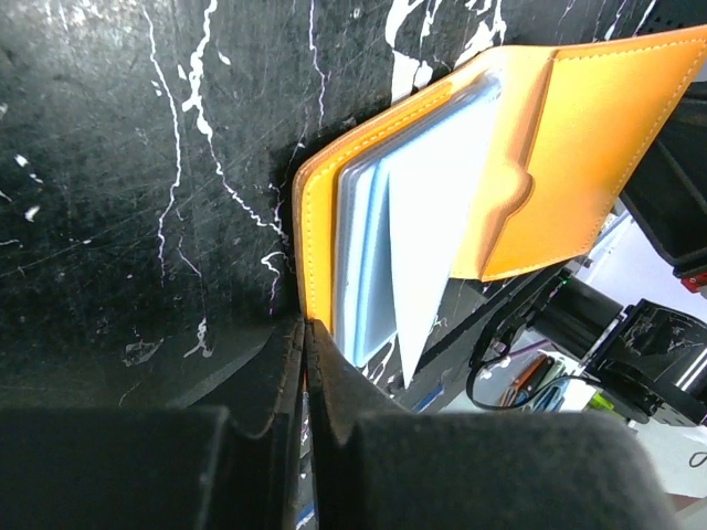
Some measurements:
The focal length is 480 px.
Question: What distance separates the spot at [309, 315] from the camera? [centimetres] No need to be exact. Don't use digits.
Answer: fourteen centimetres

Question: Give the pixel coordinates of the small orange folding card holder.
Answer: [584, 123]

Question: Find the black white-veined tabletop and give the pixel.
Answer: [51, 166]

